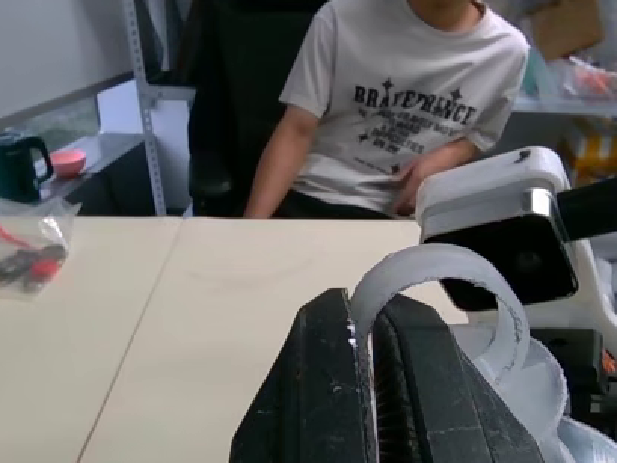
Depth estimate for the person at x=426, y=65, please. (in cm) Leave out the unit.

112

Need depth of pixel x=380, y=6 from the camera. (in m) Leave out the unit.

1.11

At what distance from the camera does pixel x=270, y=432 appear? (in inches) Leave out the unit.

3

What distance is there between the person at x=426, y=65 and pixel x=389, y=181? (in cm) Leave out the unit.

23

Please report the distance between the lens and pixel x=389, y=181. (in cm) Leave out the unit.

121

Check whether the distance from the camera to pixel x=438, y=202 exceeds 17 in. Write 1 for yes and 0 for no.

0

